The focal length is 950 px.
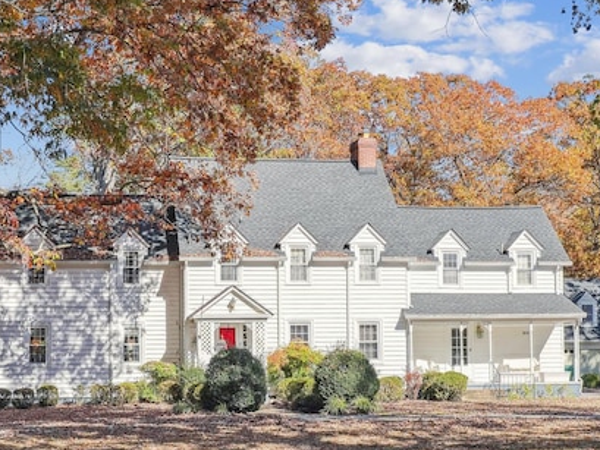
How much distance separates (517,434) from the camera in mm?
17506

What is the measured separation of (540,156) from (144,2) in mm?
36497

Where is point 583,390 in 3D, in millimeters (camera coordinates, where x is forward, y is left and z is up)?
(42447, -12763, -7472)

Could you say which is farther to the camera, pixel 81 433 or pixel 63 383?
pixel 63 383

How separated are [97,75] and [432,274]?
911 inches

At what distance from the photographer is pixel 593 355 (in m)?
45.8

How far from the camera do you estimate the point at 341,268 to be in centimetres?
3606

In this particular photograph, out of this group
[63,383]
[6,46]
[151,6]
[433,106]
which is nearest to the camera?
[6,46]

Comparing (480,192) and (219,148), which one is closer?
(219,148)

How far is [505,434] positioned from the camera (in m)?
17.5

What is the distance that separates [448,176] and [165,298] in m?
20.0

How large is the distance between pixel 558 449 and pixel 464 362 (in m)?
23.1

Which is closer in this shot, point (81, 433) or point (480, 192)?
point (81, 433)

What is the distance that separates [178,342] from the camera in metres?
35.2

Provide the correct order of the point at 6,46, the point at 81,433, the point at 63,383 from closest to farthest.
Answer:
the point at 6,46 → the point at 81,433 → the point at 63,383

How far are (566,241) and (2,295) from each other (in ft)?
99.4

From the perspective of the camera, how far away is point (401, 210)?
39073 millimetres

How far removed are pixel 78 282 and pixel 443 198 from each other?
2258 cm

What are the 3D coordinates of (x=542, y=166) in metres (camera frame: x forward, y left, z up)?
(47.44, -12.17, 2.95)

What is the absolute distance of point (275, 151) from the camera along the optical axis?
47.7 meters

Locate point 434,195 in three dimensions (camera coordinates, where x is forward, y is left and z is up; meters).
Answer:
(49.88, -7.12, 1.55)

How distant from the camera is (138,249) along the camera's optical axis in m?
35.1

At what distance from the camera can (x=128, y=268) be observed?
35055 millimetres
